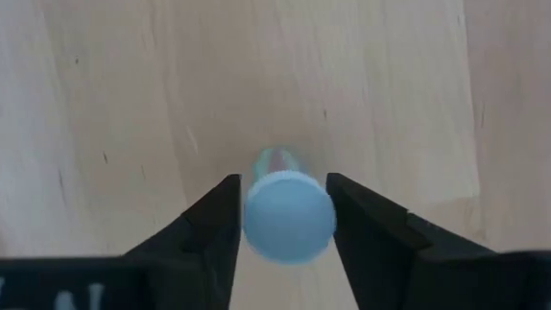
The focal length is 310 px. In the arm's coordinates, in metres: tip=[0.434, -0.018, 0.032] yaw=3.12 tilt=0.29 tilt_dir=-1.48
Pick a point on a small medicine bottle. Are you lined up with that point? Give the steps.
Small medicine bottle: pixel (287, 216)
Going straight down, the gripper lands at: (289, 189)
Error right in the picture ≈ -0.002 m
Error up in the picture ≈ -0.001 m
Picture right, in the arm's axes = (cos(yaw), sin(yaw)) = (cos(3.12), sin(3.12)) = (-1.000, 0.022)
Picture up, in the arm's axes = (-sin(yaw), cos(yaw)) = (-0.022, -1.000)
Move = error right × picture right + error up × picture up = -0.002 × (-1.000, 0.022) + (-0.001) × (-0.022, -1.000) = (0.002, 0.001) m
Goal = tip + move = (0.434, -0.018) + (0.002, 0.001) = (0.436, -0.017) m
Length of the move = √(0.002² + 0.001²) = 0.002 m
Lined up (within 0.02 m)? 0.002 < 0.02, so yes
